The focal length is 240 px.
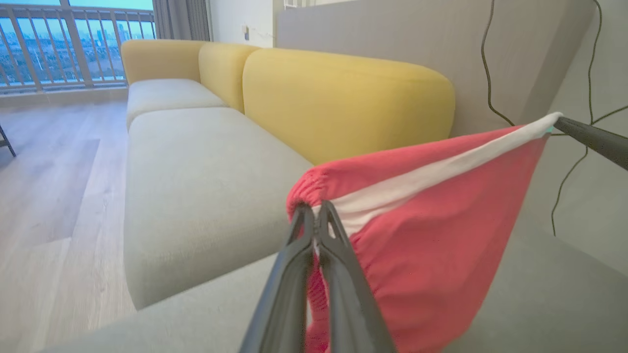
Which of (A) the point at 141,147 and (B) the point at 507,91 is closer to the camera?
(B) the point at 507,91

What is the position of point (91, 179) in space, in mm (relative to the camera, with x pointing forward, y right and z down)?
(1290, -1246, -44)

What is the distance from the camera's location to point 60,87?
2.643 metres

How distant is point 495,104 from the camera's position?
0.654 meters

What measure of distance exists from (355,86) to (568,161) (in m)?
0.677

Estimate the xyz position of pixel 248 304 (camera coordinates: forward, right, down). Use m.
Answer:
(0.344, -0.096, 0.170)

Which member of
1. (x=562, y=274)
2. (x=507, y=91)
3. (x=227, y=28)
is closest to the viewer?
(x=562, y=274)

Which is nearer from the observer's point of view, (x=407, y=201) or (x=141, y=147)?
(x=407, y=201)

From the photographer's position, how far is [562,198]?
2.341 ft

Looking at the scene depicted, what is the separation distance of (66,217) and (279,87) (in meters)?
1.109

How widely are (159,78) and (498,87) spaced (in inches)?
104.13

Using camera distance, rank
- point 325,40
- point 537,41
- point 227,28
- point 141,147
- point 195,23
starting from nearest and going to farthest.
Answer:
1. point 537,41
2. point 141,147
3. point 325,40
4. point 227,28
5. point 195,23

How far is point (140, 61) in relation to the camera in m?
2.110

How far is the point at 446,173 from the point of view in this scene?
0.137m

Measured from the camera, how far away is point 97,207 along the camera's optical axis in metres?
1.092

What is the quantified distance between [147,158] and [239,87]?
2.981 ft

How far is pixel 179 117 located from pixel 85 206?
609 millimetres

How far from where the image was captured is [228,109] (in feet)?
4.517

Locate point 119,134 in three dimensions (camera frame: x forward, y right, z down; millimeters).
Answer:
(1874, -1564, -422)

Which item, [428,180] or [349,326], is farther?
[428,180]

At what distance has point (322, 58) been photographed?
0.863 meters

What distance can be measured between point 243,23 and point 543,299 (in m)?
2.433

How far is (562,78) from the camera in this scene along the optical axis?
645 mm
